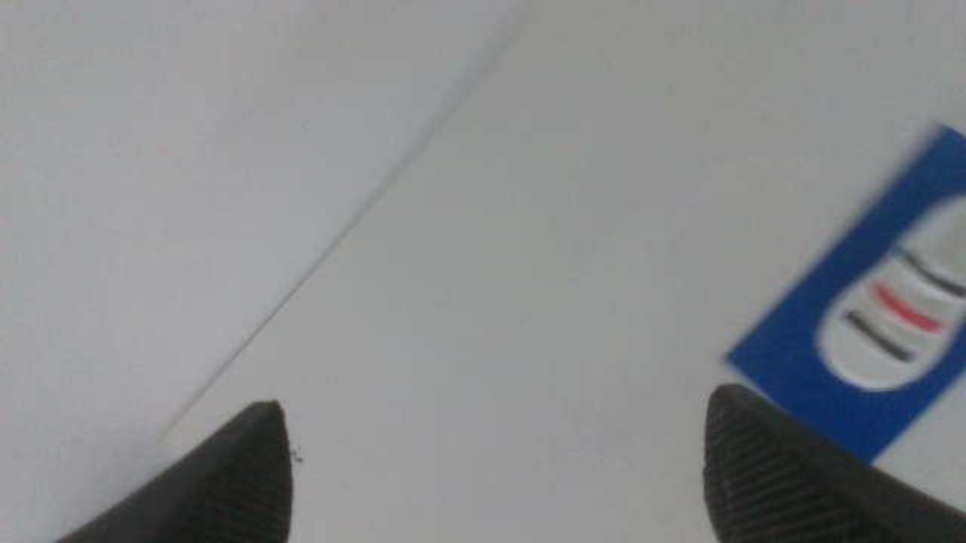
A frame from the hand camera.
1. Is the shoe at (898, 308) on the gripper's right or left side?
It's right for the shoe at (898, 308).
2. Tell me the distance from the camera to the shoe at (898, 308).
Estimated at 379 millimeters.
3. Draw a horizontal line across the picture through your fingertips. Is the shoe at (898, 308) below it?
No.
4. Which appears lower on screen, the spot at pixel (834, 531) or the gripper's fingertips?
The spot at pixel (834, 531) is lower in the shot.
